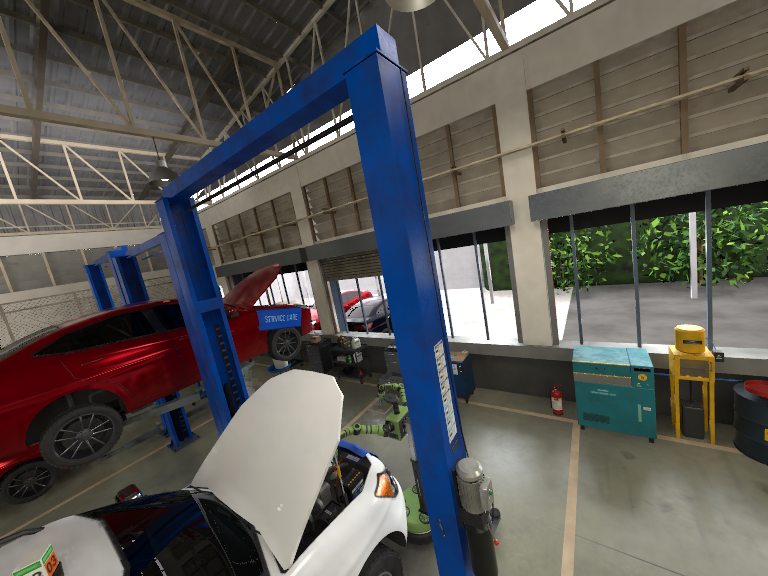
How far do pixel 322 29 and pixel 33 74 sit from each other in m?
5.663

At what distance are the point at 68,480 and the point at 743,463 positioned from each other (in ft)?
33.439

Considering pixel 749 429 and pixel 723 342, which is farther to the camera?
pixel 723 342

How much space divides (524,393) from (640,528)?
2491 mm

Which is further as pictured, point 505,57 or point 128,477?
point 128,477

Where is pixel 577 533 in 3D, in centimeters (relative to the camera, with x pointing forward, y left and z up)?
(285.6, -193.0, -244.8)

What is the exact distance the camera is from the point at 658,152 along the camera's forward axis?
3.657 metres

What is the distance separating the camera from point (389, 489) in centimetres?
254.7

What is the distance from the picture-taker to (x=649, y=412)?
3647 mm

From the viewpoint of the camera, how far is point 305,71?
7456mm

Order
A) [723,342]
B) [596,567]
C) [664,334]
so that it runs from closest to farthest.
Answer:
[596,567] → [723,342] → [664,334]

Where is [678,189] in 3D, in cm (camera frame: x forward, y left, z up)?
(336.4, -346.0, 115.7)

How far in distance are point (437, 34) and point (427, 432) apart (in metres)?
6.928

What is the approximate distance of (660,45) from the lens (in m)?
3.459

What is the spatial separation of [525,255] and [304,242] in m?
5.381

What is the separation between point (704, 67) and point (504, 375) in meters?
4.897

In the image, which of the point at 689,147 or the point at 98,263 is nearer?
the point at 689,147

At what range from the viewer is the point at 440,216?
5.096m

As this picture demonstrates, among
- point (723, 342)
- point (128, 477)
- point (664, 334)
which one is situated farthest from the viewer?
point (664, 334)

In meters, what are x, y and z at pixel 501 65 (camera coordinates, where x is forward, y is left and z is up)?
(4.253, -1.745, 3.305)

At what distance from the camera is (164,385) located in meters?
3.812

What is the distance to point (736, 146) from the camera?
126.95 inches

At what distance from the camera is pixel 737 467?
10.521 ft
